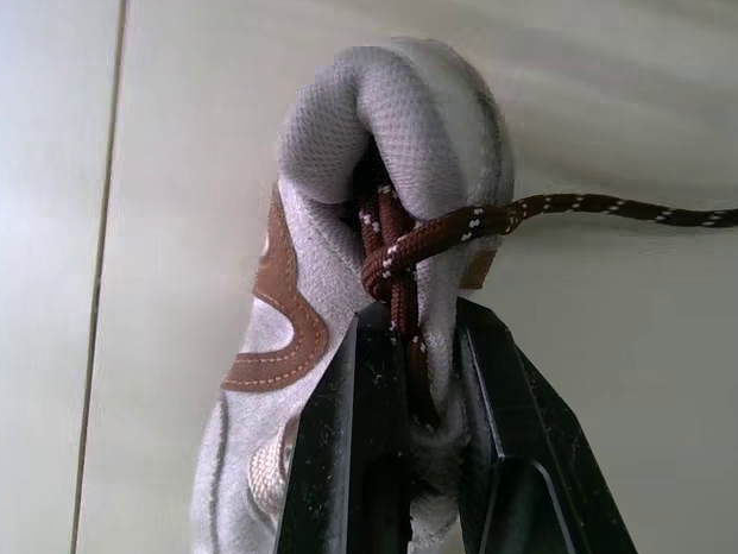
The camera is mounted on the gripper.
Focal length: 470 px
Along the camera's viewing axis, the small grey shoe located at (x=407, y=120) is seven centimetres out.
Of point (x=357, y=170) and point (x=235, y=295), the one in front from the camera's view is point (x=357, y=170).
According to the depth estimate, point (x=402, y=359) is seven centimetres from the camera.
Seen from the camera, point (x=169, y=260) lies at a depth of fifteen centimetres.
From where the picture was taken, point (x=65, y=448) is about seventeen centimetres away.
